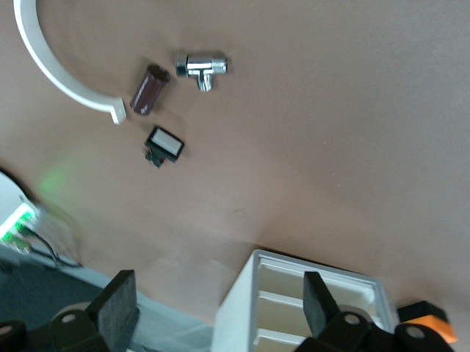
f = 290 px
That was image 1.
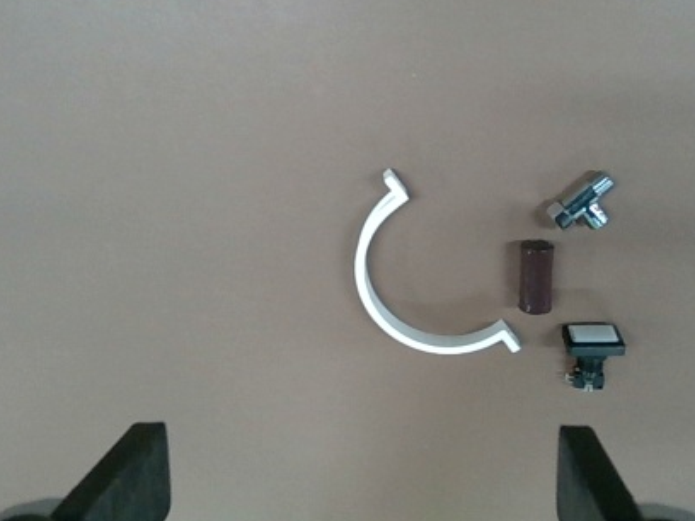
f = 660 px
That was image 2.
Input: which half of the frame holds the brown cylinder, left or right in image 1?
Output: left
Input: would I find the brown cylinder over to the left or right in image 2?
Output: right
